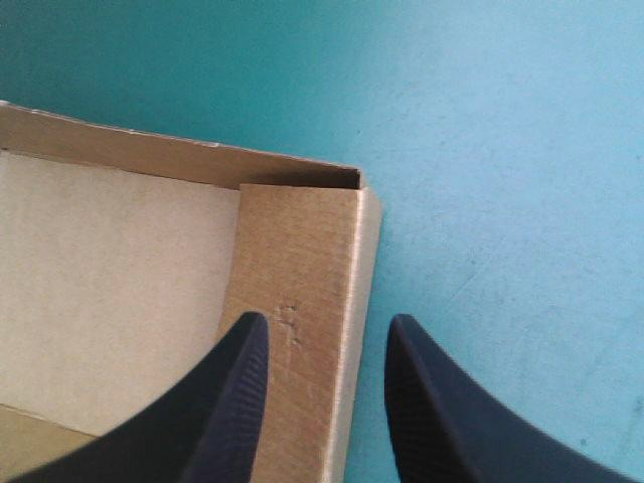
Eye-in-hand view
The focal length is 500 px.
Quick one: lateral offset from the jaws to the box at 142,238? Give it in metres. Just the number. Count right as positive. -0.12
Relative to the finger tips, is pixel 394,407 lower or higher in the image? lower
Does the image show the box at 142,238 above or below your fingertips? above
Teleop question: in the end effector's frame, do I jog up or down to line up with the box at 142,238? down
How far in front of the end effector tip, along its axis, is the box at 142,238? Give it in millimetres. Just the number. 211
